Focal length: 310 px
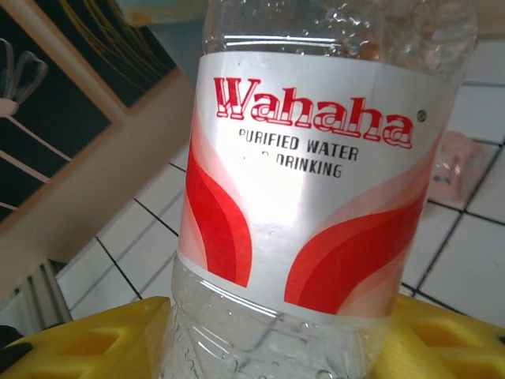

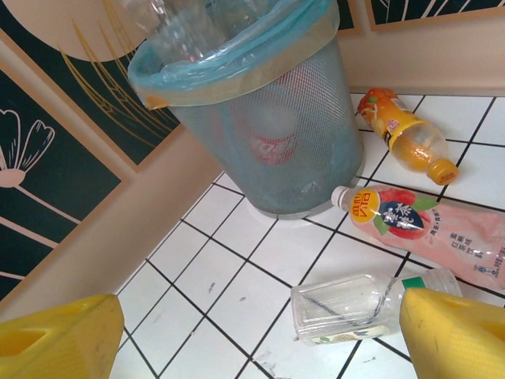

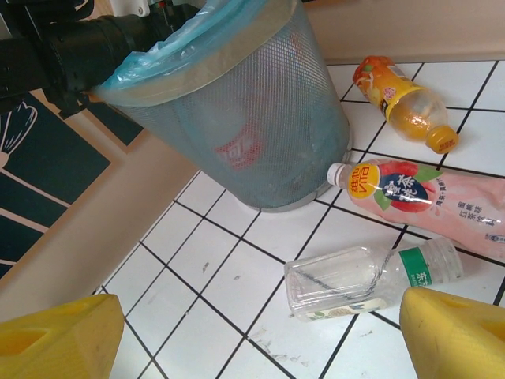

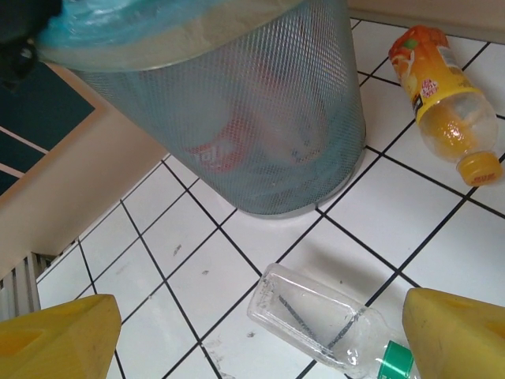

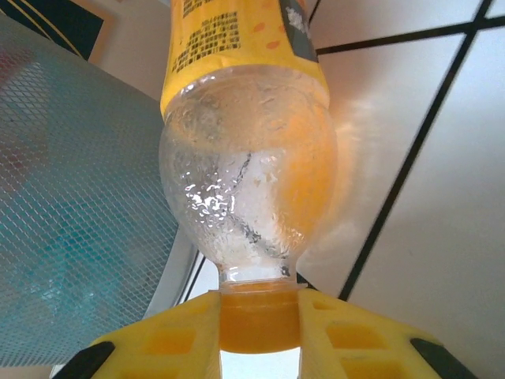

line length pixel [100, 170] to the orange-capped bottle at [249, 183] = 12.0 cm
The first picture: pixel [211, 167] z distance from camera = 6.5 cm
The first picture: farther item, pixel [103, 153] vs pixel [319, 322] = pixel [103, 153]
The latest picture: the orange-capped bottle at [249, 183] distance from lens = 7.9 cm
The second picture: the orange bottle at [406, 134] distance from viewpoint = 42.1 cm
